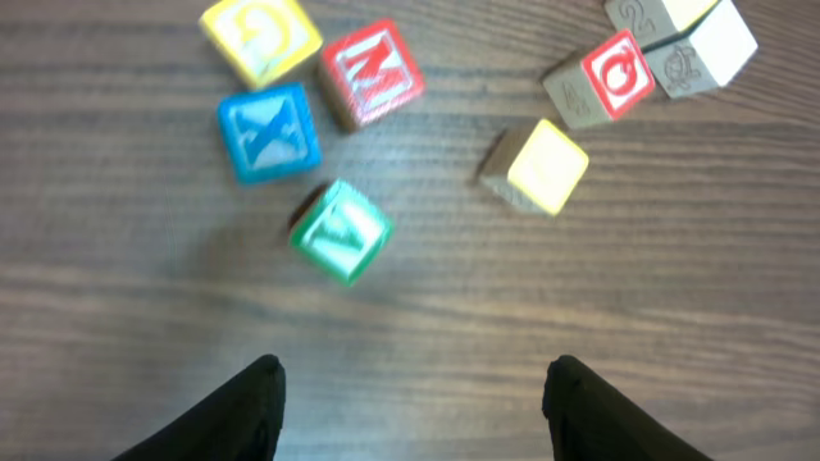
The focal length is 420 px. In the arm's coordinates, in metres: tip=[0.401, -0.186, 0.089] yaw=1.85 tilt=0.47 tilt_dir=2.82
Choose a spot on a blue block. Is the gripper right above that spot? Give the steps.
Blue block: at (265, 119)
Going straight down, the gripper lands at: (350, 290)
Offset right in the image ≈ -0.033 m
Offset up in the image ≈ 0.069 m
Image right, in the arm's axes = (cos(yaw), sin(yaw)) = (cos(1.85), sin(1.85)) = (-0.276, 0.961)
Image up, in the arm's axes = (-sin(yaw), cos(yaw)) = (-0.961, -0.276)
Move = offset right × image right + offset up × image up = -0.033 × (-0.276, 0.961) + 0.069 × (-0.961, -0.276) = (-0.057, -0.051) m
Target = tip + move = (0.401, -0.186) + (-0.057, -0.051) = (0.344, -0.237) m
Distance to move = √((-0.057)² + (-0.051)²) = 0.076 m
Lined up (within 0.02 m)? 0.076 ≥ 0.02, so no
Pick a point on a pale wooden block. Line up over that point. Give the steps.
Pale wooden block: at (696, 64)
Going straight down, the gripper lands at: (350, 290)
Offset right in the image ≈ 0.158 m
Offset up in the image ≈ 0.106 m
Image right, in the arm's axes = (cos(yaw), sin(yaw)) = (cos(1.85), sin(1.85)) = (-0.276, 0.961)
Image up, in the arm's axes = (-sin(yaw), cos(yaw)) = (-0.961, -0.276)
Move = offset right × image right + offset up × image up = 0.158 × (-0.276, 0.961) + 0.106 × (-0.961, -0.276) = (-0.145, 0.123) m
Target = tip + move = (0.401, -0.186) + (-0.145, 0.123) = (0.256, -0.063) m
Distance to move = √((-0.145)² + 0.123²) = 0.190 m
Lined up before the move (within 0.02 m)? 0.190 ≥ 0.02, so no
